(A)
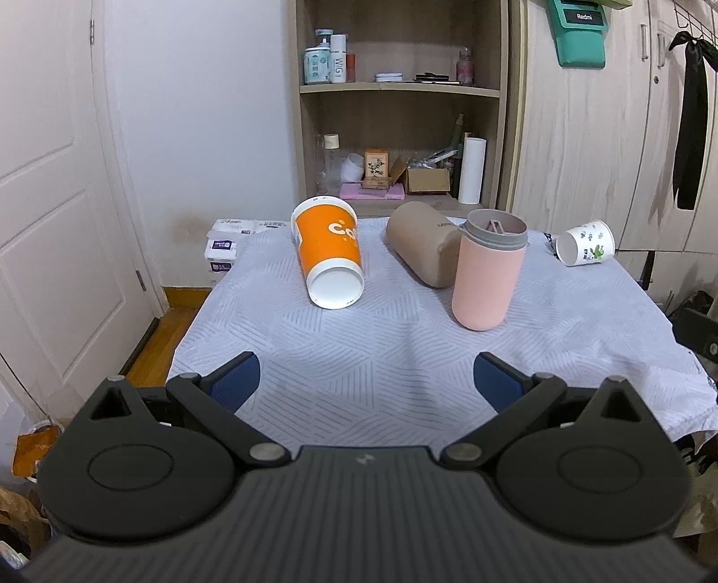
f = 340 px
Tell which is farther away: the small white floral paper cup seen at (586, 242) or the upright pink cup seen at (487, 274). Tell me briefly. The small white floral paper cup is further.
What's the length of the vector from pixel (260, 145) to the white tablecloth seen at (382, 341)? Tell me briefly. That's roughly 99.4 centimeters.
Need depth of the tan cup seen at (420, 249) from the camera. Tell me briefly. Around 36.9 centimeters.
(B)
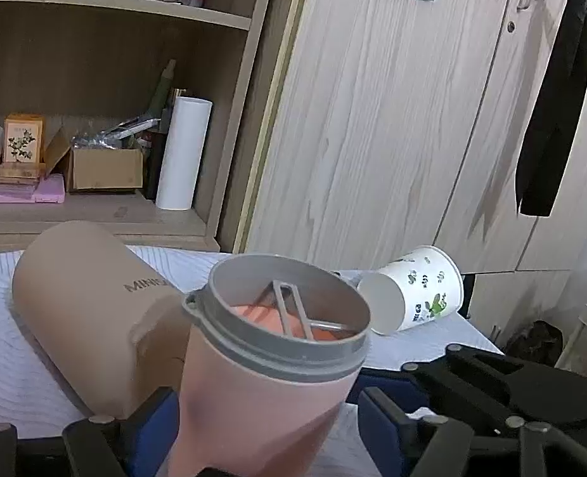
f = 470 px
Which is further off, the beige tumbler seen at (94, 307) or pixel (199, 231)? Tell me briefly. I think pixel (199, 231).
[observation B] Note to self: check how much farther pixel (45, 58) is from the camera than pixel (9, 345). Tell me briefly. About 47.6 centimeters.
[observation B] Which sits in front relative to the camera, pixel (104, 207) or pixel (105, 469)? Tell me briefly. Pixel (105, 469) is nearer.
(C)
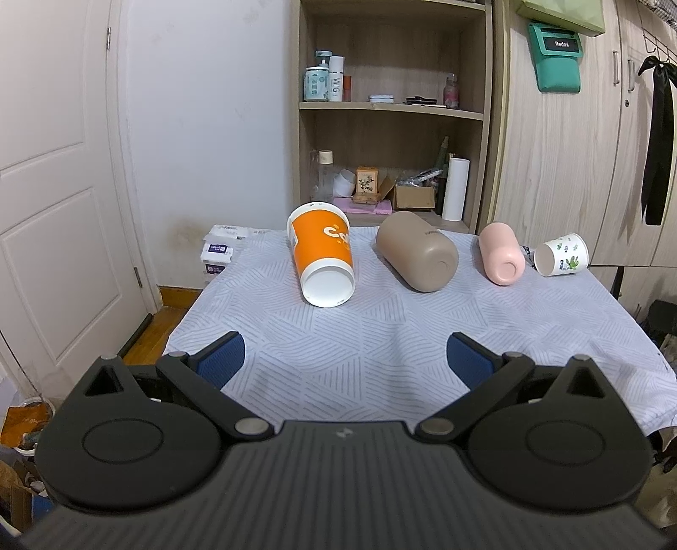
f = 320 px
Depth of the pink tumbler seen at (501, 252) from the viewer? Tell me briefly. Estimated at 38.5 centimeters.
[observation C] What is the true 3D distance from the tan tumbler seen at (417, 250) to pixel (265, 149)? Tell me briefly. About 92.4 centimeters.
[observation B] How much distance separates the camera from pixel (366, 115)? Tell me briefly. It's 67.3 centimeters away.
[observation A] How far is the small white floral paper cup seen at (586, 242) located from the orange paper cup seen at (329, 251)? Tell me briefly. Roughly 36.4 centimeters.
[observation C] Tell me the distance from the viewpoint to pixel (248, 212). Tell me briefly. Roughly 122.1 centimeters from the viewpoint.
